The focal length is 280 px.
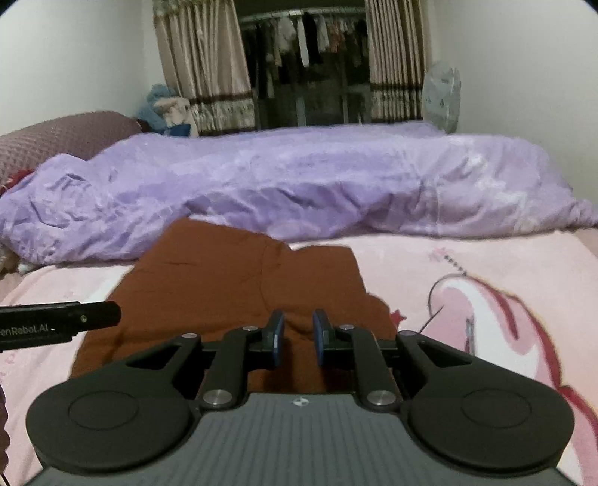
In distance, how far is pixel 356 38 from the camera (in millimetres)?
2229

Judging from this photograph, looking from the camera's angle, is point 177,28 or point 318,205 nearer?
point 318,205

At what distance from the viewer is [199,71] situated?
1834 millimetres

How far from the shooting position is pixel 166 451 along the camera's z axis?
3.7 centimetres

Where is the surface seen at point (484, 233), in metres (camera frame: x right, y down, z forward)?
(0.321, -0.029, 0.408)

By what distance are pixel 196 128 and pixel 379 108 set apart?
1521mm

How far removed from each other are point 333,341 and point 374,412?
1.80 inches

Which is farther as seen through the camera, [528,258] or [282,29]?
[282,29]

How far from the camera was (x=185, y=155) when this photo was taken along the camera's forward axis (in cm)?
120.3

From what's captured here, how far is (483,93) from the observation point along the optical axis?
138.7 centimetres

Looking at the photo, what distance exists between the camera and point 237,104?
2.007 meters

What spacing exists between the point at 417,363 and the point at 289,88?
344.1cm

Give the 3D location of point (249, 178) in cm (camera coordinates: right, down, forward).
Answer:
(-11.3, -15.6, 58.5)

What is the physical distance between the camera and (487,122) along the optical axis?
144.6 cm

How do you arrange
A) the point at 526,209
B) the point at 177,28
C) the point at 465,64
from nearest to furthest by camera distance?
the point at 526,209 < the point at 465,64 < the point at 177,28

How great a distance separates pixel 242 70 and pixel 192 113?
0.548 m

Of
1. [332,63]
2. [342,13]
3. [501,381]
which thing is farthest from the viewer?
[332,63]

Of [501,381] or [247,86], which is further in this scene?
[247,86]

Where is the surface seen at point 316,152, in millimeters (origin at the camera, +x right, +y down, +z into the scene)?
(37, -236, 643)

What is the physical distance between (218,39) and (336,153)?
6.656ft

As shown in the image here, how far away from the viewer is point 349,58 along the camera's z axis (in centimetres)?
257.3

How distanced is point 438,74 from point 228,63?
5.656 feet

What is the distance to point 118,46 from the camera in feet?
5.022
